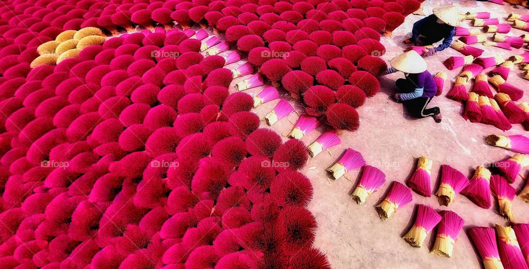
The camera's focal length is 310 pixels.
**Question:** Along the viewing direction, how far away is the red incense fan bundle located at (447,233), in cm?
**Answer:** ~256.8 cm

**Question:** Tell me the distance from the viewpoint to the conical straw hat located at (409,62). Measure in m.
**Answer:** ~3.199 m

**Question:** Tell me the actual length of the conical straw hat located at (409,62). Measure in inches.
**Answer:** ~14.7 in

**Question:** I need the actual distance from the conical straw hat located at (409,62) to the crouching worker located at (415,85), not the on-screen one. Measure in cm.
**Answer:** ~26.3 cm

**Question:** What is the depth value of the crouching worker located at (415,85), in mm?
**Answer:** ~3304 mm

